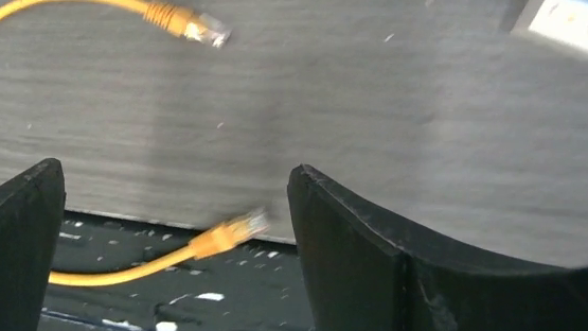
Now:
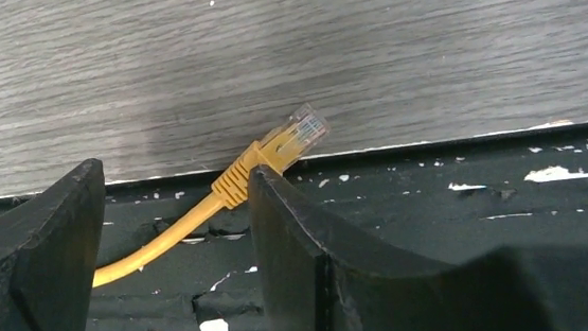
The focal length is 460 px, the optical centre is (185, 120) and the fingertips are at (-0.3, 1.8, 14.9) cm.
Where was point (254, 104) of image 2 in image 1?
[231, 194]
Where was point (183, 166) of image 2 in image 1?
[175, 219]
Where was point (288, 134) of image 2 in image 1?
[244, 223]
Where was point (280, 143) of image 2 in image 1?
[237, 227]
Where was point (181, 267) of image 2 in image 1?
[155, 284]
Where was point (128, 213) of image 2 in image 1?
[128, 239]
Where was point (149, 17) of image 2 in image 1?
[177, 120]
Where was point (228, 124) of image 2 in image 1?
[211, 202]
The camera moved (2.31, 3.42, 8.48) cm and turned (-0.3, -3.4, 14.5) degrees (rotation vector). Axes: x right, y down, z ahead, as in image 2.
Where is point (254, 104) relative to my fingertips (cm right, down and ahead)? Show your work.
Same point in image 1: (231, 194)
Lens distortion: small
Without the rotation = (231, 194) rotated by (0.3, 3.4, -14.5) degrees = (275, 175)
Parallax in y = 175 - 104 = 71 px
Pixels from centre = 175 - 120 = 55 px
Depth = (focal length × move down - pixels from centre × move ahead) / parallax = (460 × 3.42 - 55 × 8.48) / 71 = (1573.2 - 466.4) / 71 = 1106.8 / 71 = 15.6 cm
Right of the camera = (x - centre x) × depth / focal length = (254 - 185) × 15.6 / 460 = 2.3 cm
Down from the camera = (y - centre y) × depth / focal length = (104 - 120) × 15.6 / 460 = -0.5 cm
From the fingertips = (right, down, depth) - fingertips = (2.3, -0.5, 15.6) - (-0.3, 1.8, 14.9) = (2.6, -2.3, 0.7) cm
Would the fingertips close on that exact spot? no
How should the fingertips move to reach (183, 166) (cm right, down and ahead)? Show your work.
Same point in image 1: (175, 219)
Lens distortion: small
Without the rotation = (175, 219) rotated by (0.3, 3.4, -14.5) degrees = (227, 213)
Parallax in y = 213 - 166 = 47 px
Pixels from centre = 213 - 120 = 93 px
Depth = (focal length × move down - pixels from centre × move ahead) / parallax = (460 × 3.42 - 93 × 8.48) / 47 = (1573.2 - 788.64) / 47 = 784.56 / 47 = 16.7 cm
Right of the camera = (x - centre x) × depth / focal length = (183 - 185) × 16.7 / 460 = -0.1 cm
Down from the camera = (y - centre y) × depth / focal length = (166 - 120) × 16.7 / 460 = 1.7 cm
From the fingertips = (right, down, depth) - fingertips = (-0.1, 1.7, 16.7) - (-0.3, 1.8, 14.9) = (0.2, -0.1, 1.8) cm
Would the fingertips close on that exact spot? maybe
